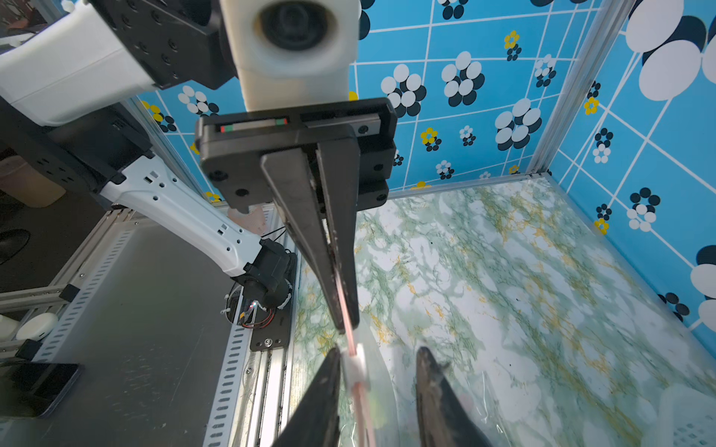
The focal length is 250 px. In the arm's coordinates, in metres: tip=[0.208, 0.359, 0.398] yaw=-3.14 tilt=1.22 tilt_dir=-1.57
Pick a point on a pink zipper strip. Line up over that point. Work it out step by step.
Pink zipper strip: pixel (345, 317)
Where the gripper would land: (374, 444)
Error right in the image ≈ -0.012 m
Error up in the image ≈ 0.016 m
Image right, in the arm's axes = (cos(yaw), sin(yaw)) = (cos(-3.14), sin(-3.14)) = (-1.000, -0.002)
Image up, in the arm's axes = (-sin(yaw), cos(yaw)) = (0.002, -1.000)
Move = error right × image right + error up × image up = -0.012 × (-1.000, -0.002) + 0.016 × (0.002, -1.000) = (0.012, -0.016) m
Goal = tip + move = (0.208, 0.359) + (0.012, -0.016) = (0.220, 0.343) m
Length of the move = √(0.012² + (-0.016)²) = 0.02000 m
Lined up before the move (within 0.02 m)? 0.02000 ≥ 0.02, so no
